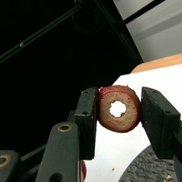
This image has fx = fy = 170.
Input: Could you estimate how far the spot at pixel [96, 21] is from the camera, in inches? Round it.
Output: 57 inches
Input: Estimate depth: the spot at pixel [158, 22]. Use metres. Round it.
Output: 1.40 metres
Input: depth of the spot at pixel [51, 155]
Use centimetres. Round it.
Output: 5 centimetres
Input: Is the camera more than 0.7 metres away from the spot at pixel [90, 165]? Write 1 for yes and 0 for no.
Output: 0
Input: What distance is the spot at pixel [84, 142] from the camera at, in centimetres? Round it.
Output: 7 centimetres
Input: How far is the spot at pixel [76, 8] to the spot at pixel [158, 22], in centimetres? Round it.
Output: 72 centimetres
